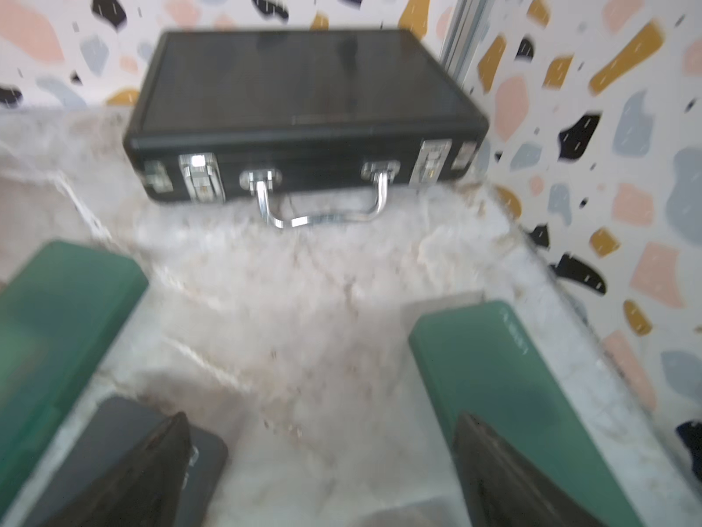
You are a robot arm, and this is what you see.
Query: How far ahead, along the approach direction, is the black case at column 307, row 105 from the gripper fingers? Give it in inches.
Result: 8.4
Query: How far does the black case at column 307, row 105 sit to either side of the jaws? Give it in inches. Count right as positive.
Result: -0.6
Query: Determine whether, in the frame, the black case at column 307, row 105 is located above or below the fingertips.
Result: above
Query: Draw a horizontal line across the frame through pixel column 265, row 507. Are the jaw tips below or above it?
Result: above
